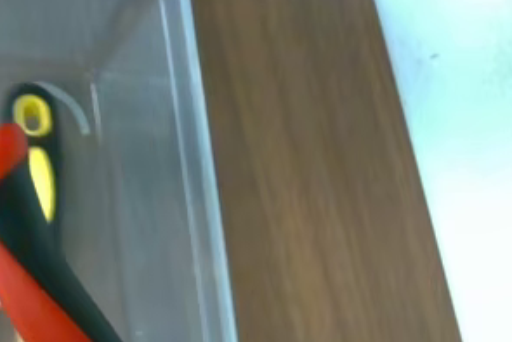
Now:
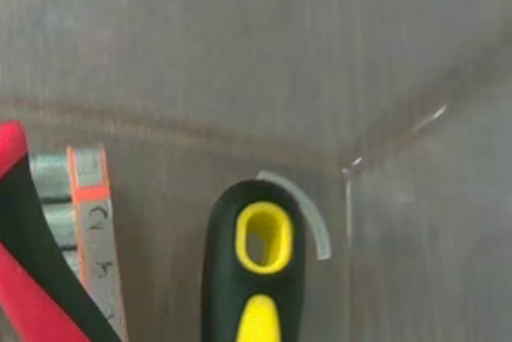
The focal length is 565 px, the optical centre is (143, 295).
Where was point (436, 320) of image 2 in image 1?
[157, 160]
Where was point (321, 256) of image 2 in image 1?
[83, 131]
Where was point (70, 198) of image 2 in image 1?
out of view
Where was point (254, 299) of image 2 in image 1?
[27, 148]
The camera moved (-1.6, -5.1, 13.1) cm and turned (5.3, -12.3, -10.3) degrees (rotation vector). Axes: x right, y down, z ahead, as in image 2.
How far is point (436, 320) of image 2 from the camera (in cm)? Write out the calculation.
Same point in image 1: (157, 160)
Lens distortion: small
Without the rotation = (157, 160) rotated by (-5.3, 12.3, 10.3) degrees = (299, 226)
Parallax in x = 299 - 436 = -137 px
Pixels from centre = 299 - 143 = 156 px
Depth = (focal length * move right - pixels from centre * move ahead) / parallax = (565 * (-1.6) - 156 * 13.1) / (-137) = (-904 - 2043.6) / (-137) = -2947.6 / (-137) = 21.5 cm
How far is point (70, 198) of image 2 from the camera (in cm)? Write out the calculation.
Same point in image 1: out of view, so can't triangulate
Depth by eye ≈ 16.7 cm
